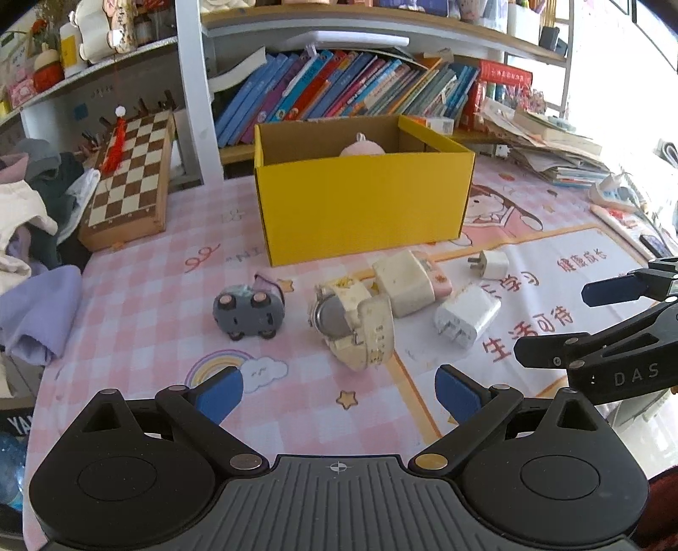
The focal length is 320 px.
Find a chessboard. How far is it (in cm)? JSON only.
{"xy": [129, 182], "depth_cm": 39.7}
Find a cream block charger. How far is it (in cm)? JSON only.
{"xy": [403, 282], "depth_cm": 28.1}
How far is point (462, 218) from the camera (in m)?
0.37
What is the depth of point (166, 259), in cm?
36.9
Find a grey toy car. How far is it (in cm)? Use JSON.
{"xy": [248, 313], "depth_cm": 25.6}
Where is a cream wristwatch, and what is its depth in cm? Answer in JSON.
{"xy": [352, 322], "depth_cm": 20.2}
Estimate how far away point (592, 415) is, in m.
0.06
